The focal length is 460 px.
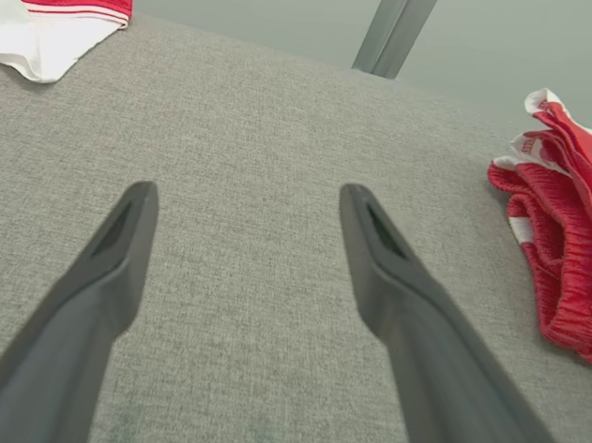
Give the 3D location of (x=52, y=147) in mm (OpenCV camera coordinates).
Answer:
(-124, -38, 218)

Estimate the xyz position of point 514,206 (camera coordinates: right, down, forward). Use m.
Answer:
(0.132, -0.010, 0.298)

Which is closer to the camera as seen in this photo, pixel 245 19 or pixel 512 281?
pixel 512 281

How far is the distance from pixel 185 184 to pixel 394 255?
0.533ft

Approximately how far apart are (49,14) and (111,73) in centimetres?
8.8

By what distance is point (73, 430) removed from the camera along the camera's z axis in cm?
6.3

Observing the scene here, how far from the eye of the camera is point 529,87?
75.5cm

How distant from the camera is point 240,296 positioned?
19.8cm

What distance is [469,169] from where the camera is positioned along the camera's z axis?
0.33 m

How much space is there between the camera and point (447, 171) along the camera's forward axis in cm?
31.7

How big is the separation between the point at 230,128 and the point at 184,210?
0.08m

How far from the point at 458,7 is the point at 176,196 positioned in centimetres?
60.9

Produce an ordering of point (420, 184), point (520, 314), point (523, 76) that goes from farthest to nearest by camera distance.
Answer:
point (523, 76) > point (420, 184) > point (520, 314)

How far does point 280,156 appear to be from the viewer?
271 mm

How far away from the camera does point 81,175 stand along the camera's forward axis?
21.2cm

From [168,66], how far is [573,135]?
0.25 metres

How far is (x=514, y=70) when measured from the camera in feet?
2.42

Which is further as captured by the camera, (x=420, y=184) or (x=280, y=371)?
(x=420, y=184)

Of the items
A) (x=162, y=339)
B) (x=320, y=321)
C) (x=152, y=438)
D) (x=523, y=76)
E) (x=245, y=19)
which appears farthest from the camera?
(x=523, y=76)

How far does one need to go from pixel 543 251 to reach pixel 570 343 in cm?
5.1

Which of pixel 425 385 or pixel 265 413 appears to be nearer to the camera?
pixel 425 385

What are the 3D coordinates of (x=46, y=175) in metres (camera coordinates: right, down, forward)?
(-0.119, -0.022, 0.205)

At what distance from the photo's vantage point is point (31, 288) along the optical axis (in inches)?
6.66
